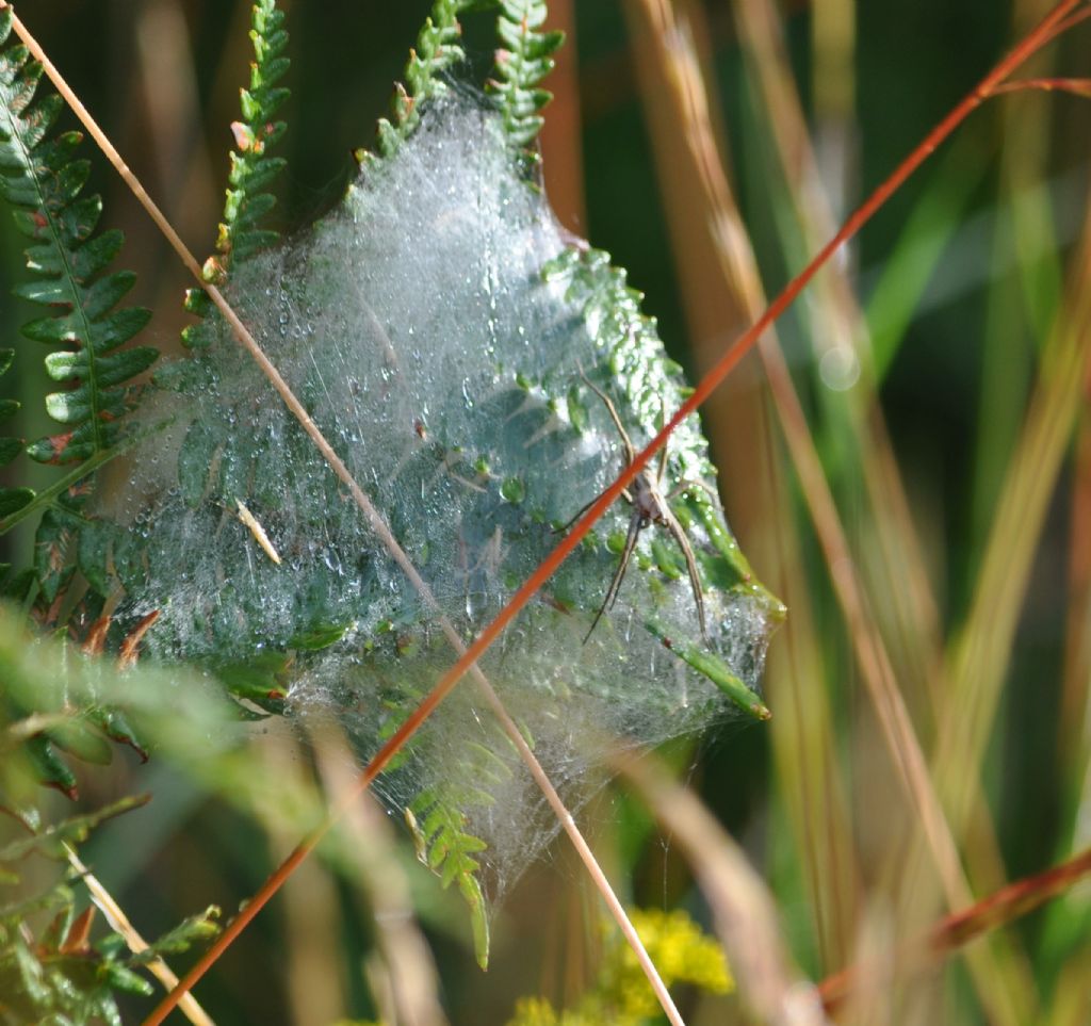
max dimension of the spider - 1.8 in
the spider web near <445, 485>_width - 4.1 in
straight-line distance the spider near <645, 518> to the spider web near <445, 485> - 1.3 in
